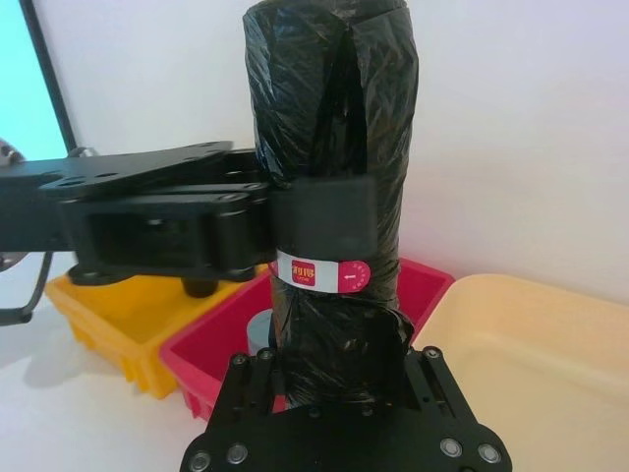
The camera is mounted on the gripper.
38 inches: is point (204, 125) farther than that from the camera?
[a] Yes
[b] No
[b]
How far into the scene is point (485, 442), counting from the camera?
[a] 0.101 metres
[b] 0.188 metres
[a]
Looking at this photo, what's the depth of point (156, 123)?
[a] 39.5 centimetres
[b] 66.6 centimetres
[b]
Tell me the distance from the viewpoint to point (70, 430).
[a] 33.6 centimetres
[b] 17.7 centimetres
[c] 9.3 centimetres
[a]
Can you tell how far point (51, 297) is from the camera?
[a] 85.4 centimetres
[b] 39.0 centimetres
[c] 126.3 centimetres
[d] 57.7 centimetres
[b]
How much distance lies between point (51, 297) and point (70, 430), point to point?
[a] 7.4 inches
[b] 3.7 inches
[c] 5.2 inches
[c]
